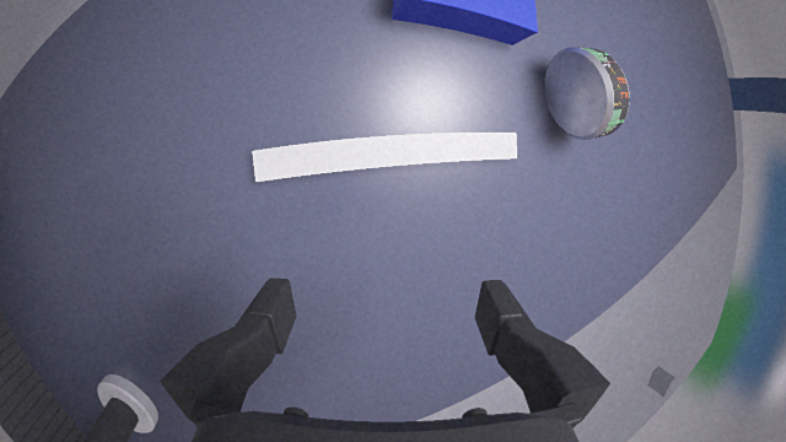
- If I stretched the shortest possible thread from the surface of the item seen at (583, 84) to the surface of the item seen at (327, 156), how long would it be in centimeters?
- About 5.0 cm.
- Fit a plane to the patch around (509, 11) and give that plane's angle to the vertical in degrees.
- About 90 degrees.
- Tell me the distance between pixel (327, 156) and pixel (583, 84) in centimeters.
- About 22.0 cm.
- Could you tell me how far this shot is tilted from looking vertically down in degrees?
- About 17 degrees.
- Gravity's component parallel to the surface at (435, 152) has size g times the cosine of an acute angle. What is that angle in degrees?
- About 90 degrees.
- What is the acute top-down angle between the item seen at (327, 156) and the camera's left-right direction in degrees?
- About 5 degrees.
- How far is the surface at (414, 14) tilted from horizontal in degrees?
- About 90 degrees.
